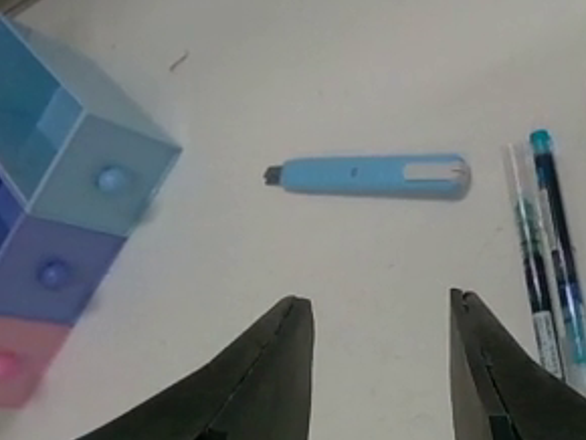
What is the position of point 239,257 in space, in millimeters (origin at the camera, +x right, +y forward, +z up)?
(-31, 487, -22)

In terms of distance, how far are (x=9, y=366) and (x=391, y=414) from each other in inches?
11.54

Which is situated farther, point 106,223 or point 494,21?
point 106,223

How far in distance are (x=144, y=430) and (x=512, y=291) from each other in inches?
11.78

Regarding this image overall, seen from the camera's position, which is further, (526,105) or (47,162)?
(47,162)

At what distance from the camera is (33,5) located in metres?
0.738

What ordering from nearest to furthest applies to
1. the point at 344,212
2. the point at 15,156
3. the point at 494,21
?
1. the point at 494,21
2. the point at 344,212
3. the point at 15,156

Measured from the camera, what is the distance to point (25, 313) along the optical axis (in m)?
0.549

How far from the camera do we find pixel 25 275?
53.1 cm

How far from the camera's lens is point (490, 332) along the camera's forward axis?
0.385 feet

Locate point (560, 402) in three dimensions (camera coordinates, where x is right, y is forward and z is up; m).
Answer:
(0.031, 0.089, -0.021)

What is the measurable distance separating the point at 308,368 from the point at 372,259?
282 mm

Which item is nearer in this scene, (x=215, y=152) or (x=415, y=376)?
(x=415, y=376)

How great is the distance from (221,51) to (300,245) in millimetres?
163

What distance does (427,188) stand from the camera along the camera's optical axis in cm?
39.9

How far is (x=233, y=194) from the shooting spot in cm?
50.4

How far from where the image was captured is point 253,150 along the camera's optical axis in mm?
501

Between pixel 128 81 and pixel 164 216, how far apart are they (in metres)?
0.125

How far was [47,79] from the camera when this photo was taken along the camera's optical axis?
64.6 centimetres

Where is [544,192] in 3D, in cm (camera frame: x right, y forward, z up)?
(11.6, 35.6, 1.3)

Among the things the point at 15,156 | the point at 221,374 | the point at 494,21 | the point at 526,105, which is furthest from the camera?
the point at 15,156

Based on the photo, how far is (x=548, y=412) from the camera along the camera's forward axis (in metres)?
0.086
